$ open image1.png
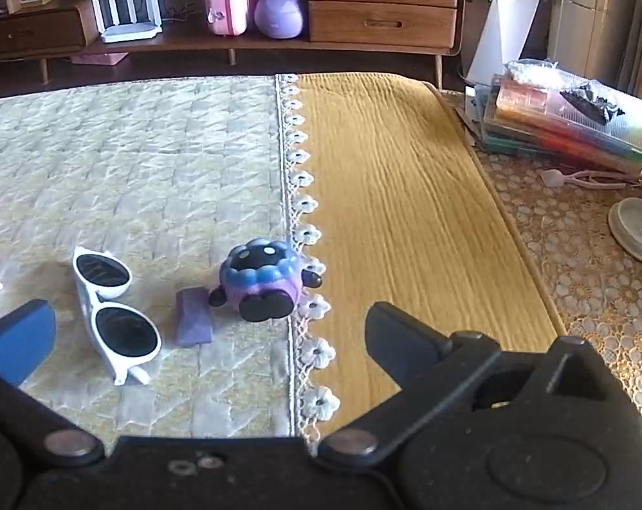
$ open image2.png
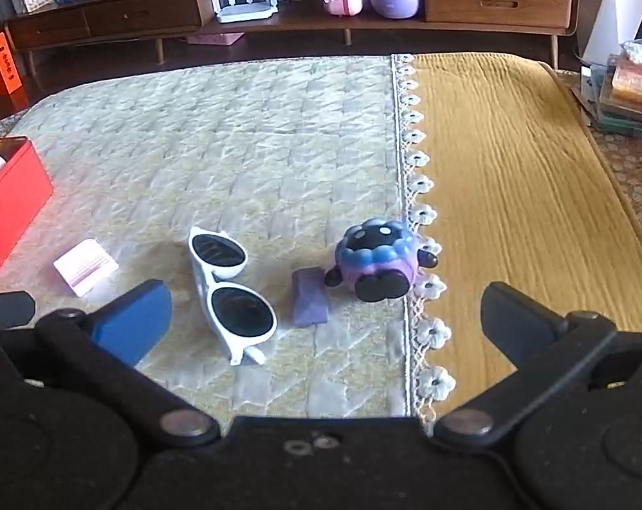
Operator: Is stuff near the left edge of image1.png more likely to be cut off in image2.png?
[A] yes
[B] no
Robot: B
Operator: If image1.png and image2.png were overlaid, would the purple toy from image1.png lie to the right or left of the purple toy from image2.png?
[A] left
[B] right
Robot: A
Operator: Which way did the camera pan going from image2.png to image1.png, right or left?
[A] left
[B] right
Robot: B
